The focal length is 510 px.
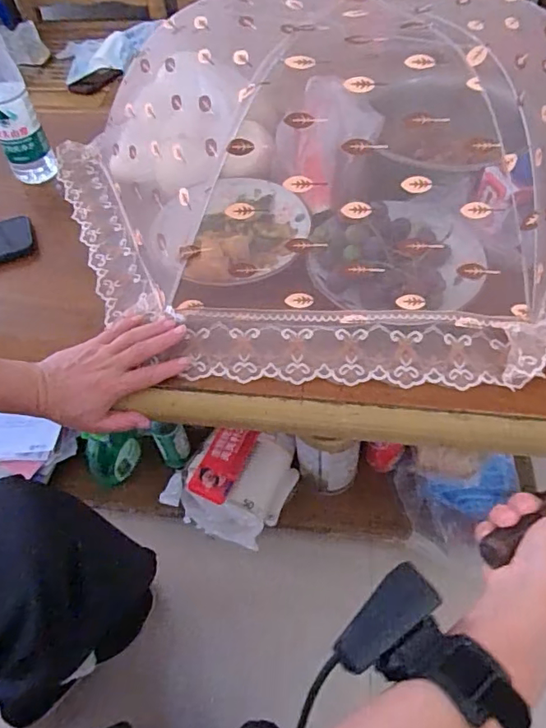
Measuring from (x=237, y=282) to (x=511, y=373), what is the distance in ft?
0.973

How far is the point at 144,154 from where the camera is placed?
668mm

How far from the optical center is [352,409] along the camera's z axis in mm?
510

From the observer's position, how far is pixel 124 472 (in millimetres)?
897

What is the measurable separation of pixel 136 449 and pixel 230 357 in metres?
0.444

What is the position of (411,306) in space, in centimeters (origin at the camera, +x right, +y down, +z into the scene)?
(14.1, -5.9, 52.2)

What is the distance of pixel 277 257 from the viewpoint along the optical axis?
614 millimetres

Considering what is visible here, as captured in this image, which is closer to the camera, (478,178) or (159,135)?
(478,178)

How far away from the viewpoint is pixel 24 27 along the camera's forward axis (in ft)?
4.788

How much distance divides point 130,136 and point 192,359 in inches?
14.22

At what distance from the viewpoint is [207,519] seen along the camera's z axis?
830 mm

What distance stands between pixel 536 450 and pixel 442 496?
1.148ft

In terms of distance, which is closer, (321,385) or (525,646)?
(525,646)

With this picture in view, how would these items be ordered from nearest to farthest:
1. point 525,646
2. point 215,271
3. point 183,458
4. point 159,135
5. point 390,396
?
1. point 525,646
2. point 390,396
3. point 215,271
4. point 159,135
5. point 183,458

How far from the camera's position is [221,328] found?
536 millimetres

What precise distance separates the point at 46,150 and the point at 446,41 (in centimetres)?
56.2

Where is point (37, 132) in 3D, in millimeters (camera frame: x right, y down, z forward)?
(-332, -325, 695)

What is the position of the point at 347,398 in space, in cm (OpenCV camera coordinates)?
(7.4, 3.3, 51.4)

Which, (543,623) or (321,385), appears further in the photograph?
(321,385)

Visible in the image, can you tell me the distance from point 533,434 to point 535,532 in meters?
0.152

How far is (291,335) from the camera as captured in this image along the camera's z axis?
520 mm

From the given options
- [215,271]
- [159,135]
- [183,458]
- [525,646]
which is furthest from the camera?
[183,458]

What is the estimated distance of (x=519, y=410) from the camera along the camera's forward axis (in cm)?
49.6
